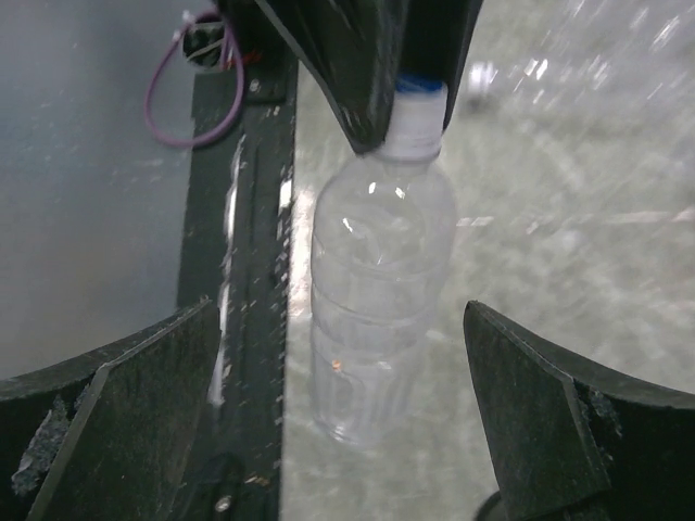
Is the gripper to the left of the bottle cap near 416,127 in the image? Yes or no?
yes
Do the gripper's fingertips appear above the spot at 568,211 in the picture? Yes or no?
no
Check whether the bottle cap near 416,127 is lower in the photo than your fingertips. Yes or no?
no
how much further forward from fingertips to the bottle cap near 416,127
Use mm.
46 millimetres
